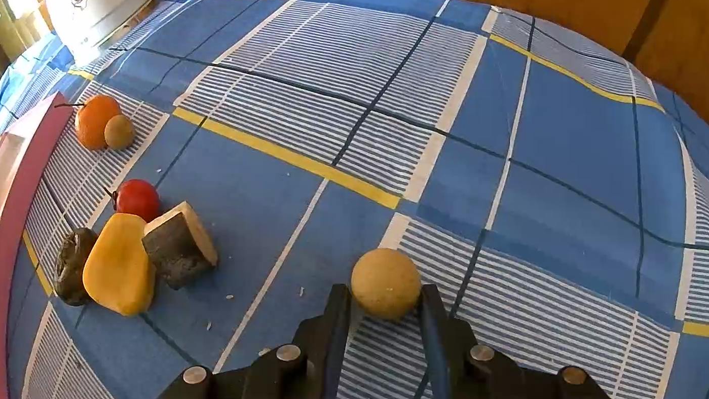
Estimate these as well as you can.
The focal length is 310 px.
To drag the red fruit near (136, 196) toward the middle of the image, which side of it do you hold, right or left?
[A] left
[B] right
[B]
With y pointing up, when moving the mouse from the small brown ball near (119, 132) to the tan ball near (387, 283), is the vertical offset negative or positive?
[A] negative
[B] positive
[A]
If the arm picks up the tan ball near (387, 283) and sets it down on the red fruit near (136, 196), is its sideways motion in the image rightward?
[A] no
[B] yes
[A]
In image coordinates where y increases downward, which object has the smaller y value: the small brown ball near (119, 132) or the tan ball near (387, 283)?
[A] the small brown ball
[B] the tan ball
[A]
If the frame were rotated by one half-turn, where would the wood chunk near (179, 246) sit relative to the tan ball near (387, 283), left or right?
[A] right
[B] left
[A]
